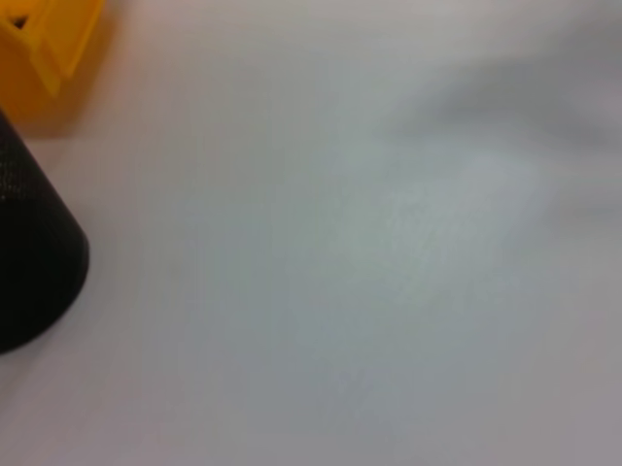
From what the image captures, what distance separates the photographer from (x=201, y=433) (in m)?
0.223

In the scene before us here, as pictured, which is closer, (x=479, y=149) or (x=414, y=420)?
(x=414, y=420)

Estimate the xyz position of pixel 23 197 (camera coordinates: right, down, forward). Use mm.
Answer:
(-103, -14, 220)

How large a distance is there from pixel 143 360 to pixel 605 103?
25.4 cm

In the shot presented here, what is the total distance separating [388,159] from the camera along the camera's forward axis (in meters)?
0.292

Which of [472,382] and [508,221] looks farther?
[508,221]

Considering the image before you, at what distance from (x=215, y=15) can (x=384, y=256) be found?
0.206 metres

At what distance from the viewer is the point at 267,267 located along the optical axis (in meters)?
0.262

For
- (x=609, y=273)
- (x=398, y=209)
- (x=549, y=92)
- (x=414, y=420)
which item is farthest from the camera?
(x=549, y=92)

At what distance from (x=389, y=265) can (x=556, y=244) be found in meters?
0.072

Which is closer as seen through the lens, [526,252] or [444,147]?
[526,252]

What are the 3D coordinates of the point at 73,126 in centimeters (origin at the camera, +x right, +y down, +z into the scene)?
(-12.5, -5.9, 32.4)

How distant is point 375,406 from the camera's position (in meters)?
0.223

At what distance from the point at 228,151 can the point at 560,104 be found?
17.1 cm

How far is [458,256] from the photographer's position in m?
0.257

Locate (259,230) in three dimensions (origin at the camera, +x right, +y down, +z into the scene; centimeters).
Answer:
(-2.1, -0.2, 27.4)

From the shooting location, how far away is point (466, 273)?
25.2 centimetres

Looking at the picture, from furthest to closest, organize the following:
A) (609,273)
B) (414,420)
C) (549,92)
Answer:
1. (549,92)
2. (609,273)
3. (414,420)

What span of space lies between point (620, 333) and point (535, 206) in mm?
66

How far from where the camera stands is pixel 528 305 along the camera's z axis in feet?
0.792

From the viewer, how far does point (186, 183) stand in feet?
0.968

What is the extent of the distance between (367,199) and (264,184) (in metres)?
0.051

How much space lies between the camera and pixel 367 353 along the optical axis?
0.235m
